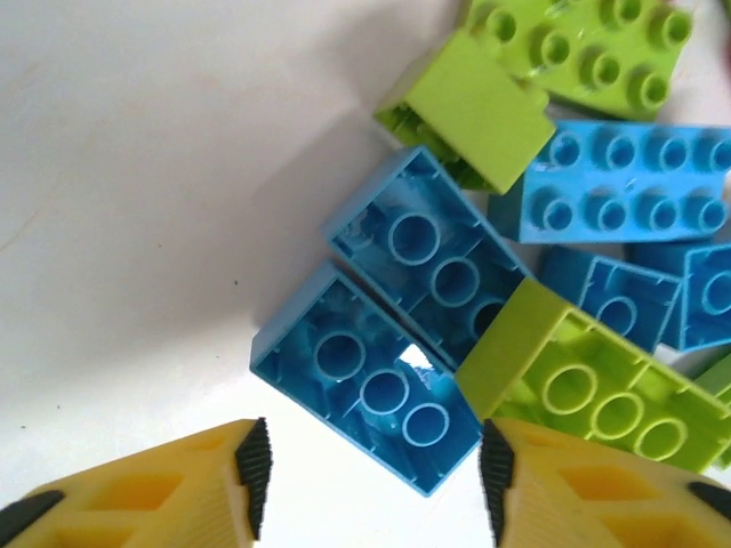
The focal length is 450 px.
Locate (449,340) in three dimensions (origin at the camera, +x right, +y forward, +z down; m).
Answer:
(0.022, 0.118, 0.018)

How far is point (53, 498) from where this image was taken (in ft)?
0.201

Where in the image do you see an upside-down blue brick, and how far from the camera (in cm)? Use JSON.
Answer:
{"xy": [366, 388], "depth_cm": 11.9}

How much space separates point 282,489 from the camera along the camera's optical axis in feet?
0.467

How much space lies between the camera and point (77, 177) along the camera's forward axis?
4.35 inches

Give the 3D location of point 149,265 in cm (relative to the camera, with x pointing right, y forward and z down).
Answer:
(-5.8, 11.9, -0.2)

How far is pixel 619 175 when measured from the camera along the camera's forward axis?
120 millimetres

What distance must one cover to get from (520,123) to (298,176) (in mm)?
57

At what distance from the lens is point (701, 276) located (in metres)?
0.131

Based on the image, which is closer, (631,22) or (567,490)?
(567,490)

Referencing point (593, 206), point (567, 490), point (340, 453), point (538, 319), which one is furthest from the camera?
point (340, 453)

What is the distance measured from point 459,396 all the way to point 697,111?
11.8 cm

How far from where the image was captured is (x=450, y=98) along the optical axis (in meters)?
0.094

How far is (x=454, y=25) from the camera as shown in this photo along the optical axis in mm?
120

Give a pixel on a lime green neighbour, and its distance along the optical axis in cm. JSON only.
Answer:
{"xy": [584, 388], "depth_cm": 10.2}

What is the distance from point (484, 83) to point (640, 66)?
61 millimetres

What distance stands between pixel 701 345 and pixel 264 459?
0.422 feet

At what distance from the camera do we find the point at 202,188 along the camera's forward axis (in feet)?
0.384
